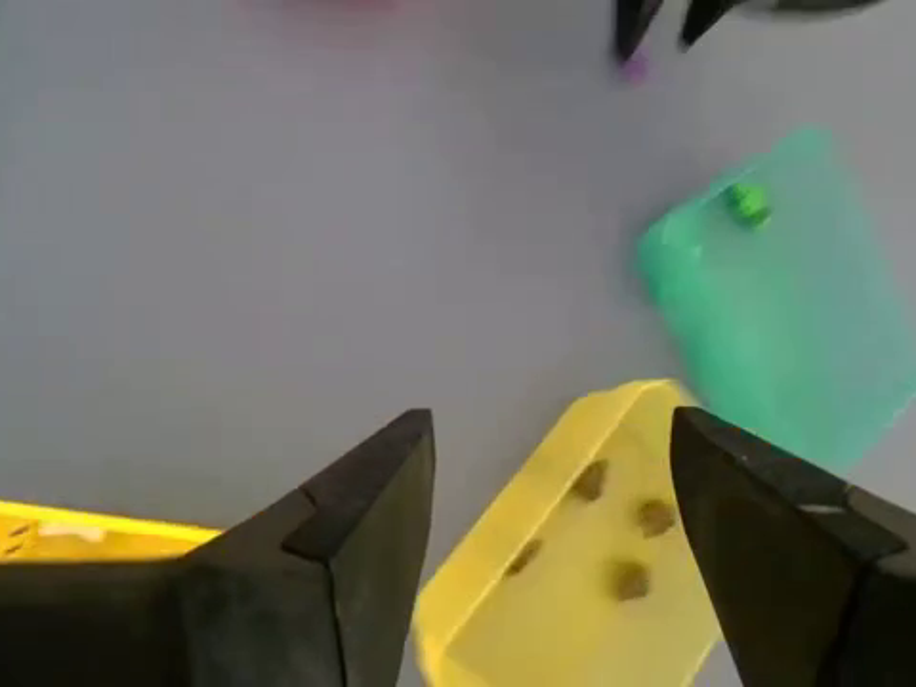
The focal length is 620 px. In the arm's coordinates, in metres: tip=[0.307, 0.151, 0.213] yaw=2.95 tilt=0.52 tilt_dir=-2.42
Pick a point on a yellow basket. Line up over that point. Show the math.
Yellow basket: at (6, 533)
Where the gripper would land: (370, 396)
Error right in the picture: about -0.142 m
Error up in the picture: about -0.049 m
Picture right, in the arm's axes = (cos(yaw), sin(yaw)) = (cos(2.95), sin(2.95)) = (-0.982, 0.190)
Picture up, in the arm's axes = (-sin(yaw), cos(yaw)) = (-0.190, -0.982)
Move = error right * picture right + error up * picture up = -0.142 * (-0.982, 0.190) + (-0.049) * (-0.190, -0.982) = (0.149, 0.021) m
Target = tip + move = (0.307, 0.151) + (0.149, 0.021) = (0.456, 0.172) m
Distance to move = sqrt(0.149^2 + 0.021^2) = 0.150 m
Already lined up (within 0.02 m)? 0.150 >= 0.02, so no
